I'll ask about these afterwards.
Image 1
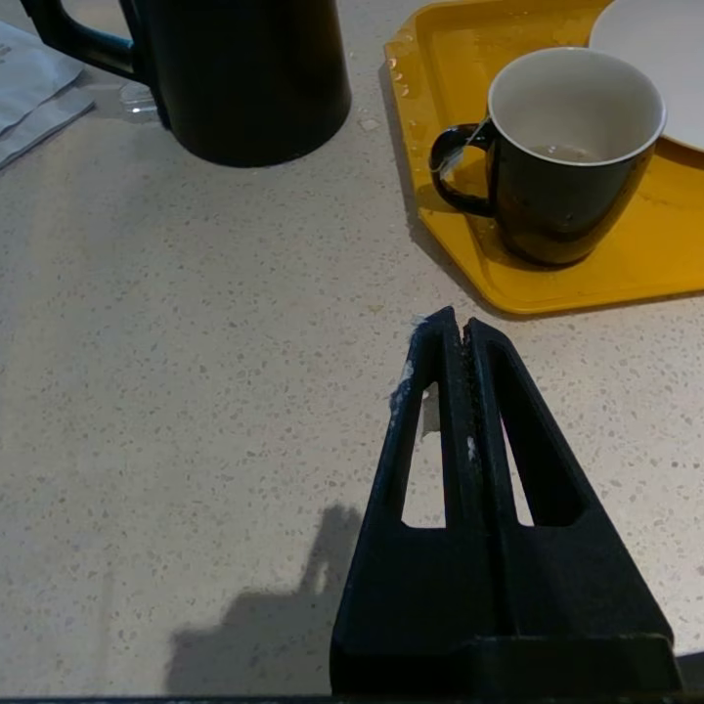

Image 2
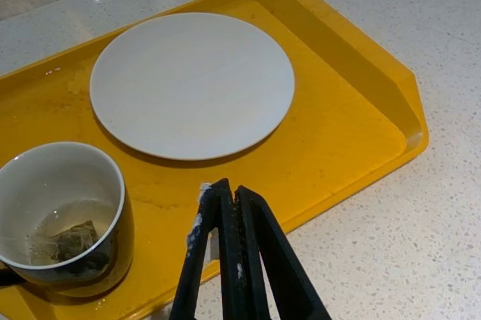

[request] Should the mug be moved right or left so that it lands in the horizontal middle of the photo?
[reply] Right
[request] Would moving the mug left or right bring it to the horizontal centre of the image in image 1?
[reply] Left
